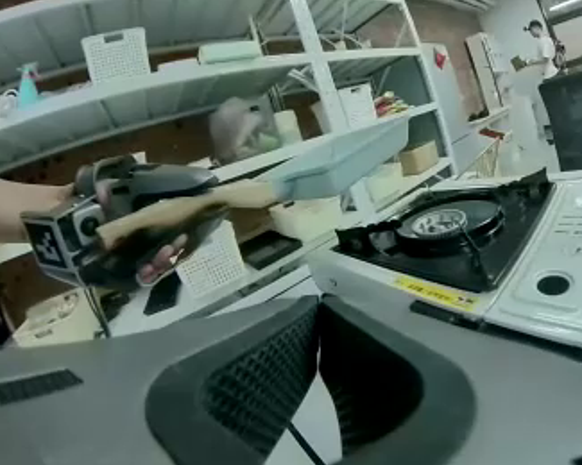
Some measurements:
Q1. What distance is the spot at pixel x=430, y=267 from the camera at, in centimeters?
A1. Around 23.6 cm.

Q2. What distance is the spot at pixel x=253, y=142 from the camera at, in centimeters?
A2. Around 109.4 cm.

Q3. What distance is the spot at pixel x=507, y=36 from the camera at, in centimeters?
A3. Around 311.7 cm.

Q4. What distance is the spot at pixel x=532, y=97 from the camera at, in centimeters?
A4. Around 288.4 cm.

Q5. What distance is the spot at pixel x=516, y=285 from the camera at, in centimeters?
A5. Around 15.9 cm.

